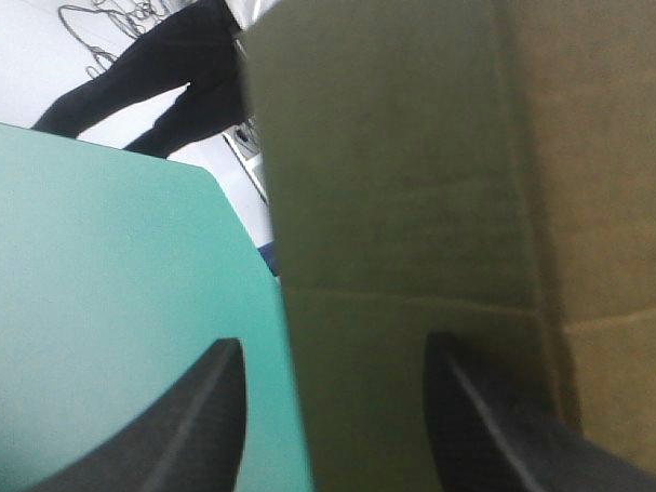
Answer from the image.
Tell me whether the hand should shift up or down, as the wrist camera sees it, to point at the brown board at [420, 163].
up

My fingers vs the brown board at [420, 163]: how far apart, left to right in cm? No need to be exact. Leave out the unit. Count right as positive.
+2

